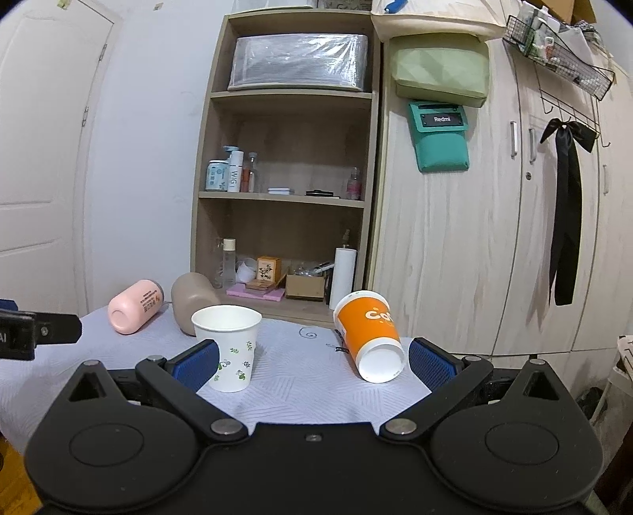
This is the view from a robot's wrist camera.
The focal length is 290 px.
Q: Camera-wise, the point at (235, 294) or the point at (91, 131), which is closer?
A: the point at (235, 294)
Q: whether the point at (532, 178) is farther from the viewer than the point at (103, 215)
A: no
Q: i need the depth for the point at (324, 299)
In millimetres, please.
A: 920 mm
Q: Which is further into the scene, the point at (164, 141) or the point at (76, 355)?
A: the point at (164, 141)
